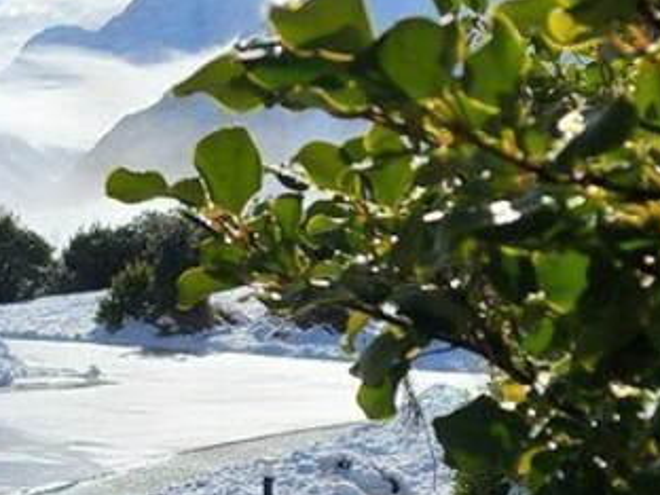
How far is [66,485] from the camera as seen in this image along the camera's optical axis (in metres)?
11.4

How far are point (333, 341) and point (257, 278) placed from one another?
111 ft

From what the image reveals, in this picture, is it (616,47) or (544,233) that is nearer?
(544,233)

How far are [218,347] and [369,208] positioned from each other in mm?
31750

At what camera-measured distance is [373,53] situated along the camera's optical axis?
72 centimetres

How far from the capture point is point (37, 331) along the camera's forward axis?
36864mm

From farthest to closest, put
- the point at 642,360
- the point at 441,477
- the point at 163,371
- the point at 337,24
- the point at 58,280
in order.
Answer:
the point at 58,280 > the point at 163,371 > the point at 441,477 > the point at 642,360 > the point at 337,24

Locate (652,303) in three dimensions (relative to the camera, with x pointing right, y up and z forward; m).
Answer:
(0.19, -0.03, 0.82)

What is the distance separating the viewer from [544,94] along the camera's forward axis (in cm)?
153

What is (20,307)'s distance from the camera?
42258mm

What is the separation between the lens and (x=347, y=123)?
1030 millimetres

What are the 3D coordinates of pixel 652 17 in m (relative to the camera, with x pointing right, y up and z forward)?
(0.21, 0.15, 0.86)

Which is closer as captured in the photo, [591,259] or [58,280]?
[591,259]

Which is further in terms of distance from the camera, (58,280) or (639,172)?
(58,280)

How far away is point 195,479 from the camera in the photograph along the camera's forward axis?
454 inches

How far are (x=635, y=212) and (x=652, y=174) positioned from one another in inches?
2.1

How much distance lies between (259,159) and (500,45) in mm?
306

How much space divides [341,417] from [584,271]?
16928mm

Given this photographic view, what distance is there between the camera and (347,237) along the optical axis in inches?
49.0

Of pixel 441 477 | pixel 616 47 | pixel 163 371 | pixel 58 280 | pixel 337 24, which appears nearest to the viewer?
pixel 337 24

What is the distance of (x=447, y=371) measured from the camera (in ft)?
79.8

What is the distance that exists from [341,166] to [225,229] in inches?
6.3

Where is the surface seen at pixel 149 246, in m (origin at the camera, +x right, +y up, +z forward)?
(-6.28, 0.03, 45.37)
